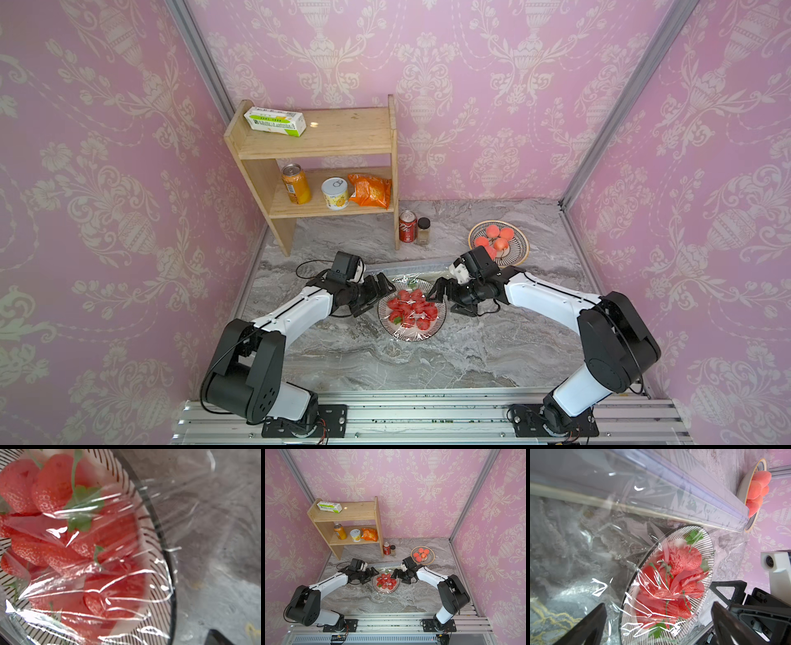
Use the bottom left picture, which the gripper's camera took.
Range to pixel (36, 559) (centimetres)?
14.3 cm
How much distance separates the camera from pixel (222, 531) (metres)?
0.121 m
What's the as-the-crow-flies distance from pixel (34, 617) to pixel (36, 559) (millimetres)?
54 mm
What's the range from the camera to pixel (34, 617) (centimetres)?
17.0 cm
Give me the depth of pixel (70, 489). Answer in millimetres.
116 mm
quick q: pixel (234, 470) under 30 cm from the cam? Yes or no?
yes
